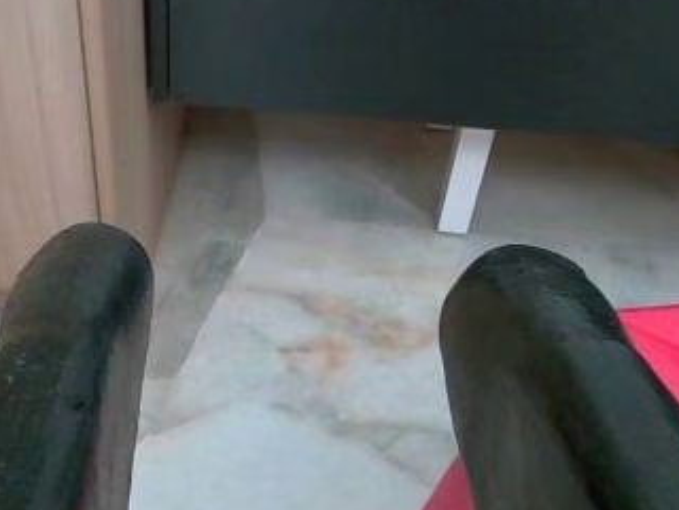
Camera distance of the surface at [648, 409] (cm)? 7.3 centimetres.
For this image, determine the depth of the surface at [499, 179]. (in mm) 1256 millimetres.
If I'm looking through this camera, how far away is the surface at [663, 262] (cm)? 116.8 centimetres.
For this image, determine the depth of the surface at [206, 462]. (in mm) 835 millimetres.
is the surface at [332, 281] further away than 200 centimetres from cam No.
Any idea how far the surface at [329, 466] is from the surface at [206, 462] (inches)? 4.7 inches.
